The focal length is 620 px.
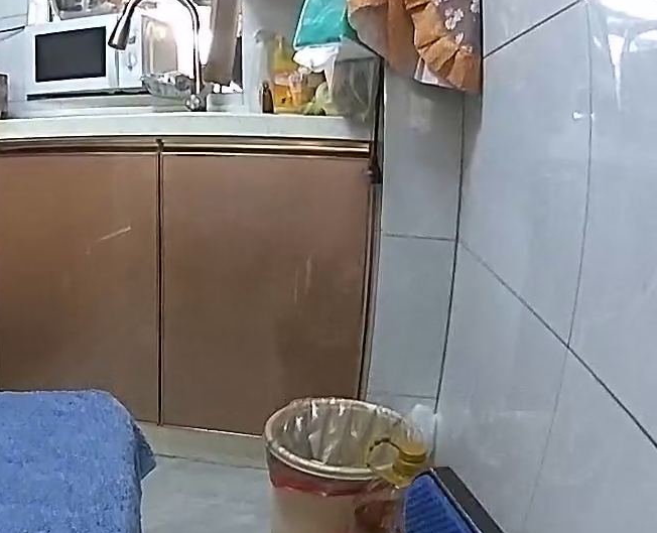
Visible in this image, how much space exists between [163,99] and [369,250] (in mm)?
828

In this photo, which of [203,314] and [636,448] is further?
[203,314]

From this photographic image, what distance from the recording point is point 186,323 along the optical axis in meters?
1.331

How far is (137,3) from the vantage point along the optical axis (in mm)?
1497

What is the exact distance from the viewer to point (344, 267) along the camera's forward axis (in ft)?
4.257

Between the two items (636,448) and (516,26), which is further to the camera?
(516,26)

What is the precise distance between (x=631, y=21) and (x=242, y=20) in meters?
1.504

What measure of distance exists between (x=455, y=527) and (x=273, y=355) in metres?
1.259

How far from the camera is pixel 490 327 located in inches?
32.13

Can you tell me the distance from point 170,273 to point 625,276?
3.454 feet

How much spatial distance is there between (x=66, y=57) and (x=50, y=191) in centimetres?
68.2

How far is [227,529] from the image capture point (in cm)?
115.6

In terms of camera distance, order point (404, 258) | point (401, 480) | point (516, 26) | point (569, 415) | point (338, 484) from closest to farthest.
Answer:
point (569, 415) → point (516, 26) → point (401, 480) → point (338, 484) → point (404, 258)

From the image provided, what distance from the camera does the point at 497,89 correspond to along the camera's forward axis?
805mm

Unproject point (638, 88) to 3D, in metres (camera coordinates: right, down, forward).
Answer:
(0.228, -0.123, 0.389)

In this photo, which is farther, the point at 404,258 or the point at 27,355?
the point at 27,355

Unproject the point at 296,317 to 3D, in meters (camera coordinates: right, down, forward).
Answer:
(-0.067, 0.109, 1.321)

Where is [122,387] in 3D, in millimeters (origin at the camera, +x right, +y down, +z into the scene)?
(-473, 283, 1366)

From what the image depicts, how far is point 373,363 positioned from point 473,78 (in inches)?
21.49

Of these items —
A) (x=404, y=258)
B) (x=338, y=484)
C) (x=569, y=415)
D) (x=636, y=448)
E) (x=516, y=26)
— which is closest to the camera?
(x=636, y=448)

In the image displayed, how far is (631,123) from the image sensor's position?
40.6 cm

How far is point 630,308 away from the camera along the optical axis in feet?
1.323

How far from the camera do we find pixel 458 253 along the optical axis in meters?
1.073
